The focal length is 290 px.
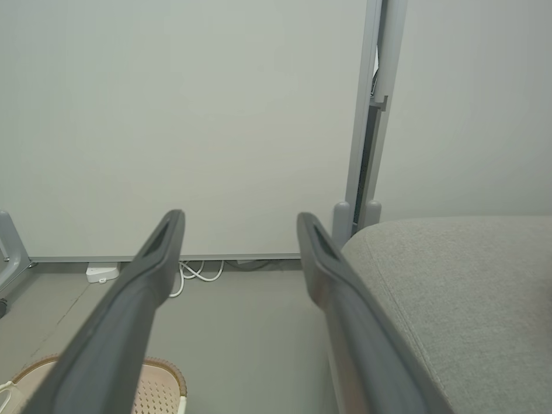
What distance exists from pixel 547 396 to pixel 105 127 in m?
0.807

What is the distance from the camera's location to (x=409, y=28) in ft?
1.949

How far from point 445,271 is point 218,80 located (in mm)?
544

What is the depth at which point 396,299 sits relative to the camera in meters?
0.333

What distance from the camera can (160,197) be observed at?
2.384 feet

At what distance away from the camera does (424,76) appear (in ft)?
2.099

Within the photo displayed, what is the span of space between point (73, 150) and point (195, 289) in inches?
19.28

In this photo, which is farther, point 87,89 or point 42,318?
point 42,318

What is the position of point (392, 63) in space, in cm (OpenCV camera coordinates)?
(24.5, -30.5, 62.4)

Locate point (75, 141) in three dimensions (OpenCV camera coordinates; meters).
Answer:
(-0.493, -0.162, 0.642)

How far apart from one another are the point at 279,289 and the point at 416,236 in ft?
1.563

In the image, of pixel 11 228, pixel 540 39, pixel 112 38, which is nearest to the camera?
pixel 112 38

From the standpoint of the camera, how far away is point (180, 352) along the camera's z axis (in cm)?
62.5

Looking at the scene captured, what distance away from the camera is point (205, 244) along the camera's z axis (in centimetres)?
80.3

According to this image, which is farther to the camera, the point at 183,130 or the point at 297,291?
the point at 297,291

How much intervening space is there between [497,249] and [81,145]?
82.6 cm

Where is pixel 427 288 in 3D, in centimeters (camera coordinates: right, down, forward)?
(16.5, 8.9, 32.8)

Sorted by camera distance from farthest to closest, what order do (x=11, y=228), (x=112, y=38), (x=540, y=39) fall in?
(x=11, y=228) → (x=540, y=39) → (x=112, y=38)

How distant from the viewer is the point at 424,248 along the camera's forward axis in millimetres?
390

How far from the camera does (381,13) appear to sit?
23.25 inches

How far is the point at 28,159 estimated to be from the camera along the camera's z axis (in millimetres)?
653

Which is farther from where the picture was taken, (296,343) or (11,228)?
(11,228)

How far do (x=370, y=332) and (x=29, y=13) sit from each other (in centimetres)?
82.4
